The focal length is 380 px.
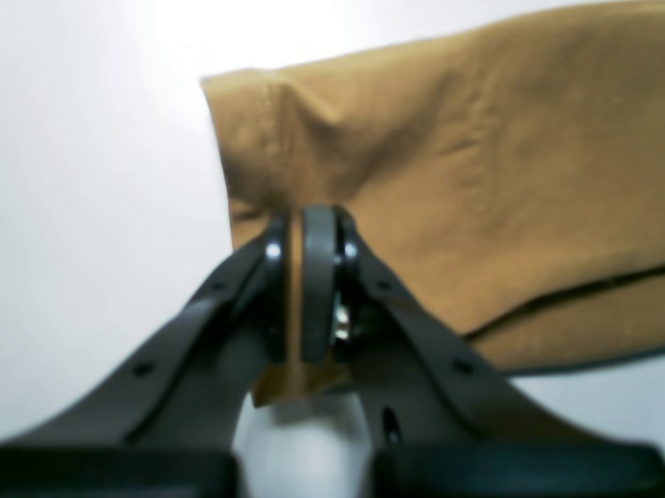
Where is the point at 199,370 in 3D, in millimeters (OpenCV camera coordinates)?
(-24, 22, 67)

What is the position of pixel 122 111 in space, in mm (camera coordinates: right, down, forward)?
(-80, -52, 138)

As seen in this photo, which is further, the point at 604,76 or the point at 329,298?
the point at 604,76

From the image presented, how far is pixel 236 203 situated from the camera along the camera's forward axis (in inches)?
4.97

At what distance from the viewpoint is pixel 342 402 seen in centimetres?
14.7

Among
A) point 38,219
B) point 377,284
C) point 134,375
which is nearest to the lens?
point 134,375

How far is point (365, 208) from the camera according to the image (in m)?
0.14

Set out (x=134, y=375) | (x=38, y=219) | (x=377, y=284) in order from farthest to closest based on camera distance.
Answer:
(x=38, y=219) → (x=377, y=284) → (x=134, y=375)

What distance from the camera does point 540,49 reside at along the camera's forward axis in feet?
0.48

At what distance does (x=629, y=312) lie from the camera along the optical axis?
0.511 ft

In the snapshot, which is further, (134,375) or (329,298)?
(329,298)

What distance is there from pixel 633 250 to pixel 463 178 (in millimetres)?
73

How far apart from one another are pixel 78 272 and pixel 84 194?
0.098 feet

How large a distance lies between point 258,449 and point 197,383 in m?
0.10

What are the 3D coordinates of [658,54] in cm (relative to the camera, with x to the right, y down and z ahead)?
(12.8, -7.7, 15.6)

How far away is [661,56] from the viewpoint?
0.16 m

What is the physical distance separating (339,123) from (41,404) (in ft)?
0.50

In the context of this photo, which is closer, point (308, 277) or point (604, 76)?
point (308, 277)

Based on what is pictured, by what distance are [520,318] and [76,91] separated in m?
0.19

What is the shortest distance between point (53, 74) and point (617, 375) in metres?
0.26

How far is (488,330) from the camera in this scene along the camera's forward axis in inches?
5.73

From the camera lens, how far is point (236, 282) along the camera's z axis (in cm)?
8.6

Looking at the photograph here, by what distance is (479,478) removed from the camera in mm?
41
